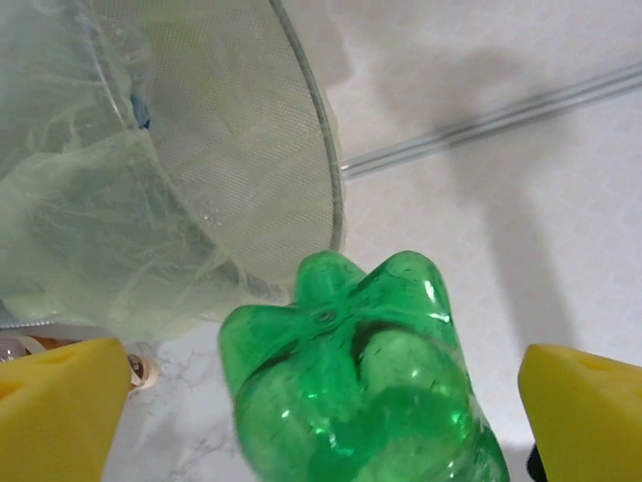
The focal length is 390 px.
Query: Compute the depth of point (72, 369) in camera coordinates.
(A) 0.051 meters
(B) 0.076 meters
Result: B
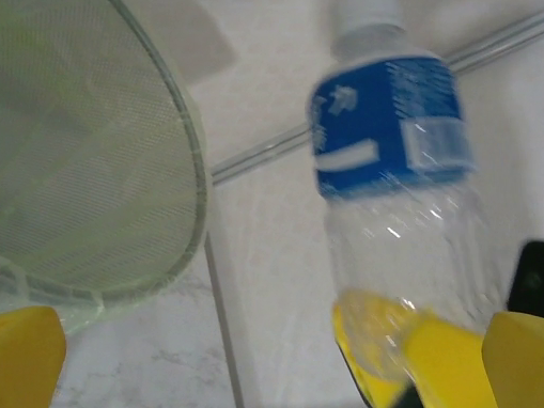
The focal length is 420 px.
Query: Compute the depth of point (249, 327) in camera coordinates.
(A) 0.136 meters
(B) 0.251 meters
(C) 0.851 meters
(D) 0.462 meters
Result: C
